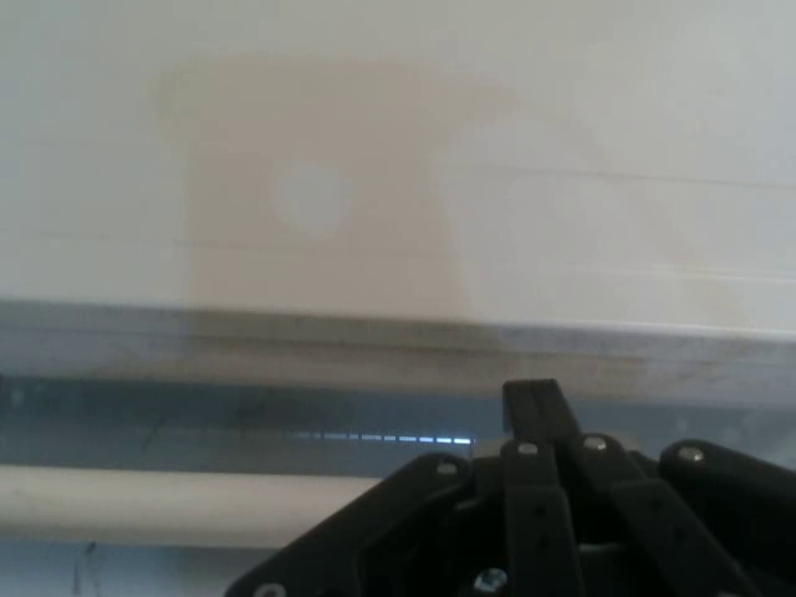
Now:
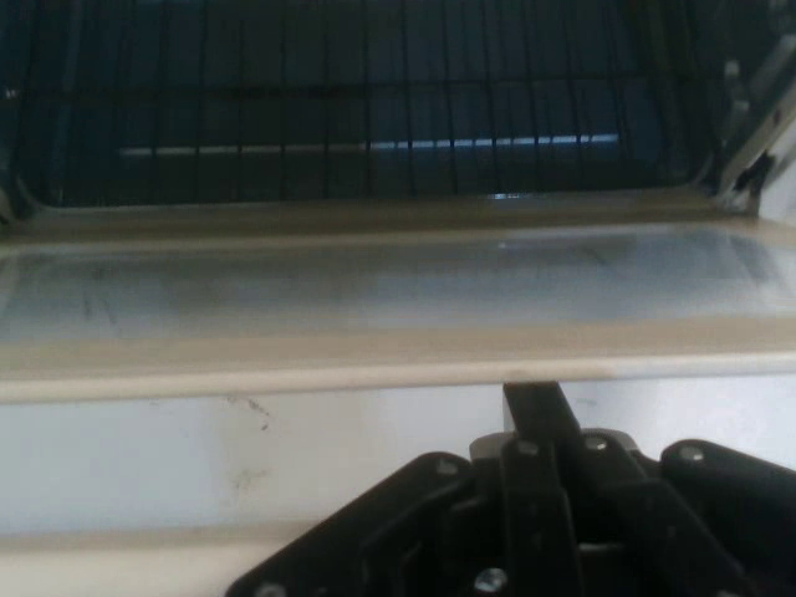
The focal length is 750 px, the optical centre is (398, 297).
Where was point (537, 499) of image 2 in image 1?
on the gripper
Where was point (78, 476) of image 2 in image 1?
out of view
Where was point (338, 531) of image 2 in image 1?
on the gripper
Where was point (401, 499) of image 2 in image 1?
on the gripper
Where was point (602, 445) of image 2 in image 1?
on the gripper
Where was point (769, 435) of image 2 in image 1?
out of view
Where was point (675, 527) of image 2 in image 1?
on the gripper
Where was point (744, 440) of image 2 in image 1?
out of view
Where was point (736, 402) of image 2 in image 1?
out of view
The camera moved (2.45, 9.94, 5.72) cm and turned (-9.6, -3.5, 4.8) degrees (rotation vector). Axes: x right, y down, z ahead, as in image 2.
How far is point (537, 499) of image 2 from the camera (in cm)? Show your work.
Match in image 1: it moves with the camera, so can't triangulate
Estimated depth ≈ 11.4 cm
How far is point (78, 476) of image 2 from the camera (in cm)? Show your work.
Match in image 1: out of view, so can't triangulate
Estimated depth ≈ 38.2 cm
